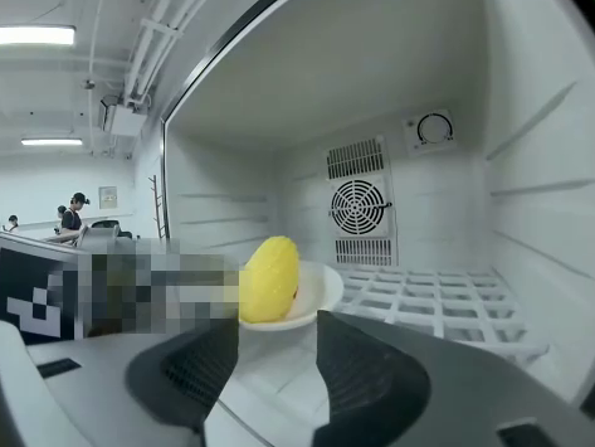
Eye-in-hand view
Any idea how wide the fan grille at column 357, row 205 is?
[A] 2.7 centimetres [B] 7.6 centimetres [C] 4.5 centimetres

[B] 7.6 centimetres

